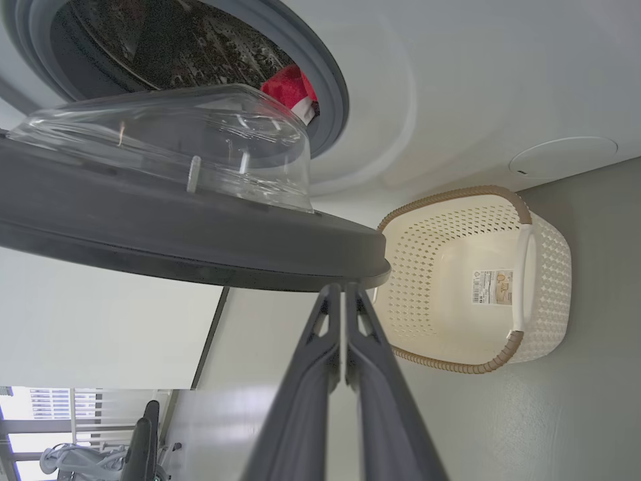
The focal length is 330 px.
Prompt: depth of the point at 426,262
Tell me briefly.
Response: Looks like 59.7 cm.

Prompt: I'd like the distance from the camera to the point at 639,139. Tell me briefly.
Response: That's 30.5 cm.

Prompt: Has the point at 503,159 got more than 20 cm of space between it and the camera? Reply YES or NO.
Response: YES

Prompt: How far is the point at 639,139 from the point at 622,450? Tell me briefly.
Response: Around 34.7 cm, point to point.

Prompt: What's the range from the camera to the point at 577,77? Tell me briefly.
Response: Its depth is about 24.2 cm.

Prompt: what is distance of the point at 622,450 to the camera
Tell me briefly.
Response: It's 34.8 cm away.

